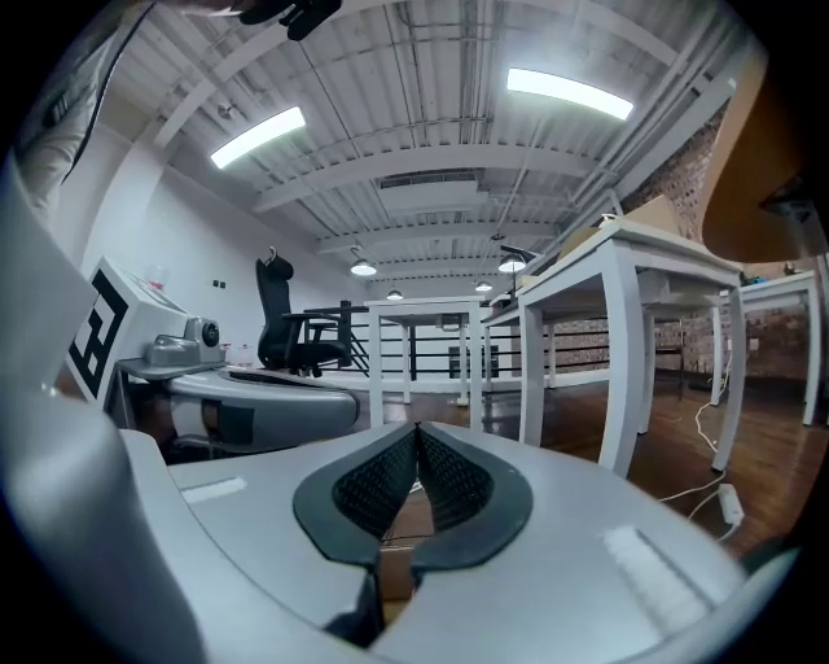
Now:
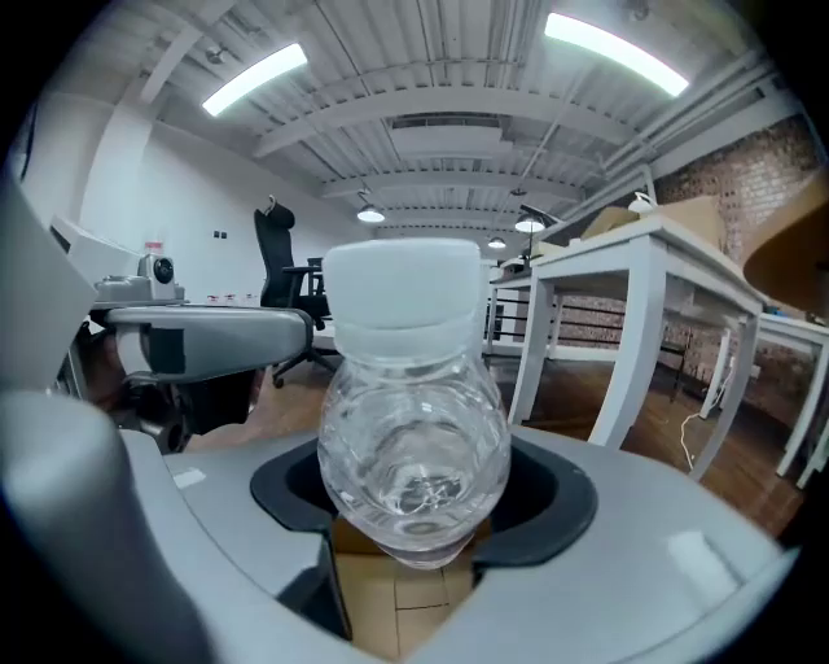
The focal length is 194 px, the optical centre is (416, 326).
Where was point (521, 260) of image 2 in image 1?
[507, 295]
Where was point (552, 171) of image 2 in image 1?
[526, 213]
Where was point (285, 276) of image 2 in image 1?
[284, 323]
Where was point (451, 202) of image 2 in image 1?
[437, 253]
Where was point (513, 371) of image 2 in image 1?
[516, 404]
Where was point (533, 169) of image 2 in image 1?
[508, 213]
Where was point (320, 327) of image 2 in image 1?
[318, 374]
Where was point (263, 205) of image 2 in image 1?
[264, 256]
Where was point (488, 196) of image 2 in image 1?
[471, 244]
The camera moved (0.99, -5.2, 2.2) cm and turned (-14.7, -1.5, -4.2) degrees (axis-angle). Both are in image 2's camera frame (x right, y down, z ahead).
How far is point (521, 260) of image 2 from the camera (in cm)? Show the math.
In image 1: (507, 295)
Lens distortion: too large to triangulate
Depth by eye ~ 116.0 cm
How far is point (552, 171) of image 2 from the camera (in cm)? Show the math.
In image 1: (526, 213)
Lens distortion: too large to triangulate
Depth by eye ~ 260.8 cm
